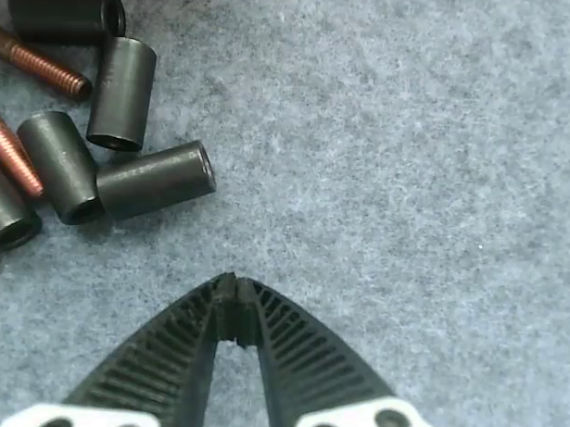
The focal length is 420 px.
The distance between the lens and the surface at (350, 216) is 5.6 in.
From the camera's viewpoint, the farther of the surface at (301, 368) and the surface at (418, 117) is the surface at (418, 117).
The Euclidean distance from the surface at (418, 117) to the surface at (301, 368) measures 3.8 in.
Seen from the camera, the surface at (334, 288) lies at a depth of 5.4 in.
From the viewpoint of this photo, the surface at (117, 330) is 5.4 in away.
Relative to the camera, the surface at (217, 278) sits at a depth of 4.8 in.
